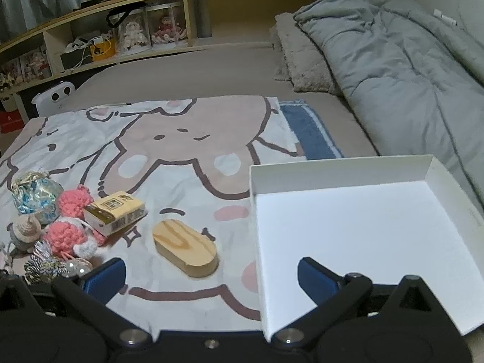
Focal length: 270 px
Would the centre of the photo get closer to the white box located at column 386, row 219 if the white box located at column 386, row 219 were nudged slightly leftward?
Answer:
yes
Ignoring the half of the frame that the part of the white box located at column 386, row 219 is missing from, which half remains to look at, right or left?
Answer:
right
